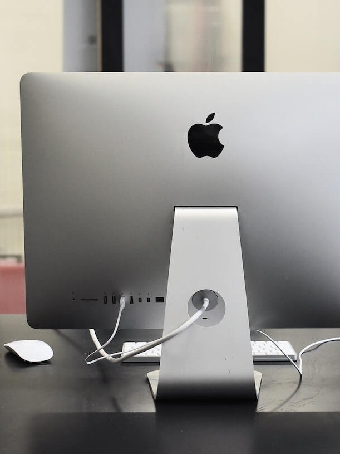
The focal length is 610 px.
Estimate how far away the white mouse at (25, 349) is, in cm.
115.6
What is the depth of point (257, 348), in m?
1.173
